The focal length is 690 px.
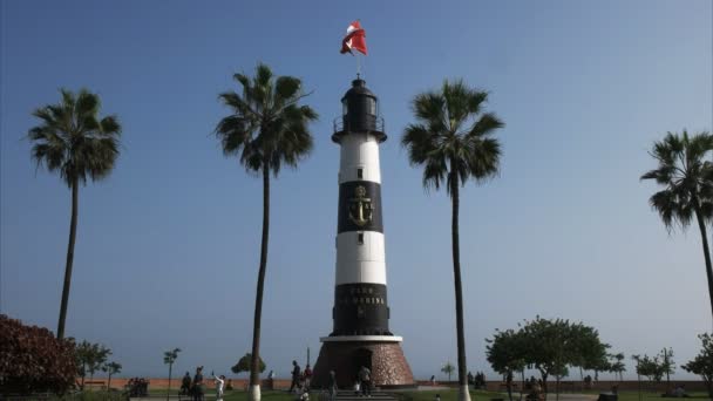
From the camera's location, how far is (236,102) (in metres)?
32.1

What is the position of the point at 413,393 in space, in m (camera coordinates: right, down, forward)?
(2.98, 10.11, 36.09)

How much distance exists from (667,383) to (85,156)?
5275 cm

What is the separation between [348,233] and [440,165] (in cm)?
997

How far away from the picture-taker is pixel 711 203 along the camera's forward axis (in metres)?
33.8

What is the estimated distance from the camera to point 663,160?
3512 cm

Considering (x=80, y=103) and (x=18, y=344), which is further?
(x=80, y=103)

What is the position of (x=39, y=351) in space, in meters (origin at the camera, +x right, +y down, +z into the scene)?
(-11.25, 5.34, 24.44)

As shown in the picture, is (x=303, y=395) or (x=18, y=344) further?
(x=303, y=395)

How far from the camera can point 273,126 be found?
105 ft

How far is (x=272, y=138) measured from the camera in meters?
31.9

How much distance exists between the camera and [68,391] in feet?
85.2

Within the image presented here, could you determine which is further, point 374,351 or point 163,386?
point 163,386

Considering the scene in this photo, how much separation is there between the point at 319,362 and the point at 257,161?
1397 cm

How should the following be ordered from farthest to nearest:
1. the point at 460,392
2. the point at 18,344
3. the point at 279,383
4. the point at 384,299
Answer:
the point at 279,383
the point at 384,299
the point at 460,392
the point at 18,344

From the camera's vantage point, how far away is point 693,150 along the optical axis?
34219 millimetres

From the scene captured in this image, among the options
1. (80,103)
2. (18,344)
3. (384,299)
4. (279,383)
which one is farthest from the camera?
(279,383)

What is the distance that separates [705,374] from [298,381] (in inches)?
1027

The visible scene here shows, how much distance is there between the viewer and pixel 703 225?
109 feet

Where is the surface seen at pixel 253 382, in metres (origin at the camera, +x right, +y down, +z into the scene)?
(-4.30, 7.64, 28.88)

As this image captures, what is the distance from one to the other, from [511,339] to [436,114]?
17.4 m

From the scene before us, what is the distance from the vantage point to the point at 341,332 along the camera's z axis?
3991 centimetres

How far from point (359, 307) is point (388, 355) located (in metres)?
3.19
